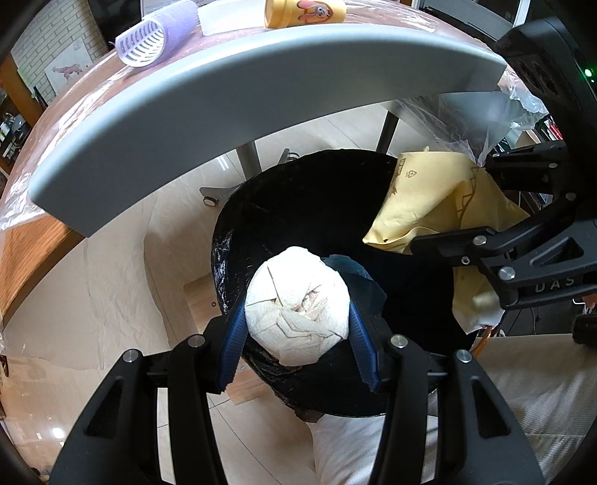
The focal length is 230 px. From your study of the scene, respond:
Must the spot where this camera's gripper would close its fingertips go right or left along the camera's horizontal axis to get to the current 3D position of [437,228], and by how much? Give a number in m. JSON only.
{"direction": "right", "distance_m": 0.076}

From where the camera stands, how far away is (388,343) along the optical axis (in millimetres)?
71

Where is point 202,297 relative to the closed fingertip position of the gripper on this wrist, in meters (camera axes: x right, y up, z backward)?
(-0.189, -0.070, -0.298)

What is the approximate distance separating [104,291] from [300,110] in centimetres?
105.7

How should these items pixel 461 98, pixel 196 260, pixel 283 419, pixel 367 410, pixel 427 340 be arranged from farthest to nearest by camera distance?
pixel 196 260 → pixel 283 419 → pixel 461 98 → pixel 427 340 → pixel 367 410

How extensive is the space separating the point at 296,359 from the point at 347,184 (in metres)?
0.173

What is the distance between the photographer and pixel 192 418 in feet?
0.143

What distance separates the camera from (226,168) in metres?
0.985

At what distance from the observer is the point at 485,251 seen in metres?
0.072

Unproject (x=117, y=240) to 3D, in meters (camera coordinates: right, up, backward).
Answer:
(-0.784, 0.021, -0.784)

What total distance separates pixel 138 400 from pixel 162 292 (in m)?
0.895

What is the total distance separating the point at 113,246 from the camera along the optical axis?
0.774m

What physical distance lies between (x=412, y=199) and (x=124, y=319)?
96.3cm

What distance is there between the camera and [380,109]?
3.711ft

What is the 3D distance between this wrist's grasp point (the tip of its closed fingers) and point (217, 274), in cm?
6.1

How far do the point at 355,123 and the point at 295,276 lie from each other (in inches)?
47.66

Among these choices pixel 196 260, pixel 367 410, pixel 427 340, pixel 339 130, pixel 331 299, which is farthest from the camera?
pixel 339 130

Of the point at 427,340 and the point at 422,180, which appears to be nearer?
the point at 422,180

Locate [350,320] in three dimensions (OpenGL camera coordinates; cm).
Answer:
(2.4, -3.4, -9.7)

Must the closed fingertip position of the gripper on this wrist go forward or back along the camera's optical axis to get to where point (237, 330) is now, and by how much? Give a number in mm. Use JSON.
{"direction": "back", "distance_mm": 41}

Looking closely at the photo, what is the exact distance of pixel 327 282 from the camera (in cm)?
10.5

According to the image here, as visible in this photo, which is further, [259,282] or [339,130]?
[339,130]

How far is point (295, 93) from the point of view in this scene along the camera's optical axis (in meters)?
0.066

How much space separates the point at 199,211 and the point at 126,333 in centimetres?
59.2

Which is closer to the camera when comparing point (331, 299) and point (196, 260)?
point (331, 299)

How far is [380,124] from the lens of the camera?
1074mm

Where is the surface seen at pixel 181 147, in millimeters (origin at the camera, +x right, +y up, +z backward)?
(-37, 32, -63)
